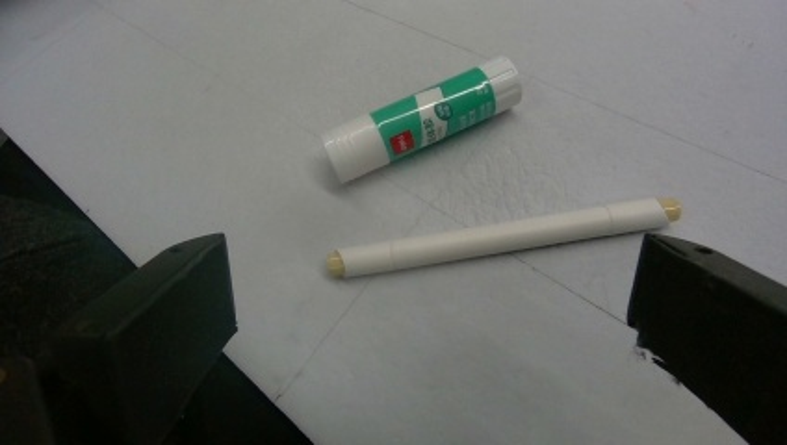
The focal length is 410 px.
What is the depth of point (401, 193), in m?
0.197
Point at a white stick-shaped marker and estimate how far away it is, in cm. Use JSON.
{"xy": [502, 234], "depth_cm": 17.1}
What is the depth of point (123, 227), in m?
0.213
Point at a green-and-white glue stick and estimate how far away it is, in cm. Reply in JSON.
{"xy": [422, 121], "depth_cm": 18.6}
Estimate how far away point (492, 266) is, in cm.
17.5
